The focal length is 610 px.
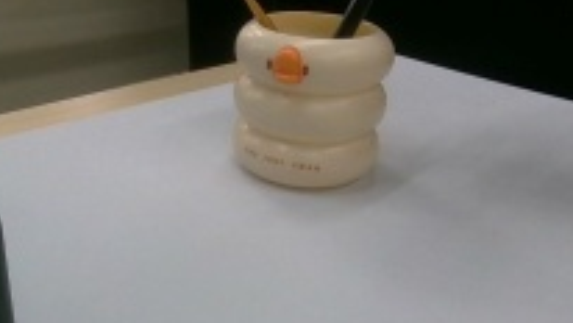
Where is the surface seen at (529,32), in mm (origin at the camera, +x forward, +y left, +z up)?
(1097, -419, 223)

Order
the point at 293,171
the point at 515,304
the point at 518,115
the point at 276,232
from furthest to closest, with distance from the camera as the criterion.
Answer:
the point at 518,115 → the point at 293,171 → the point at 276,232 → the point at 515,304

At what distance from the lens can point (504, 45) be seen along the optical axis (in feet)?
3.740

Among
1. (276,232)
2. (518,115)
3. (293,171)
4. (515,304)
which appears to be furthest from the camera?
(518,115)

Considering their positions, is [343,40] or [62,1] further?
[62,1]

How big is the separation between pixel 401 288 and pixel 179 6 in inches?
68.53

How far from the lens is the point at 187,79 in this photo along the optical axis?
2.175ft

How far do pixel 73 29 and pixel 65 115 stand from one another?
121.2cm

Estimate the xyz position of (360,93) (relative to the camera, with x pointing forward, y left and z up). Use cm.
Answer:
(38.1, -4.5, 4.1)

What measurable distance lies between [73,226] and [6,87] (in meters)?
1.377

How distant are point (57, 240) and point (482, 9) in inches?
40.06

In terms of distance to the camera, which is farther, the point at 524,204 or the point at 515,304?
the point at 524,204

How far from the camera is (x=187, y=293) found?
0.953 feet

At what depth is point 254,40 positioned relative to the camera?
1.235ft

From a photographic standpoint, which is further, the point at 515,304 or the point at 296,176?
the point at 296,176

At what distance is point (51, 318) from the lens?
264 mm

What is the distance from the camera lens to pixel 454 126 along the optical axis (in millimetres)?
529

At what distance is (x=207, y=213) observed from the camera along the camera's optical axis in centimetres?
36.4

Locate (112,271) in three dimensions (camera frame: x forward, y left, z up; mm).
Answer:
(301, 89, -56)

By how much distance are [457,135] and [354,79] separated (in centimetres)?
17.6

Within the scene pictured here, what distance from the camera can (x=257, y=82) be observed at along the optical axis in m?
0.384

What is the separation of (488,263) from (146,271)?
0.610 ft

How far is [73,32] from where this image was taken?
5.406 ft
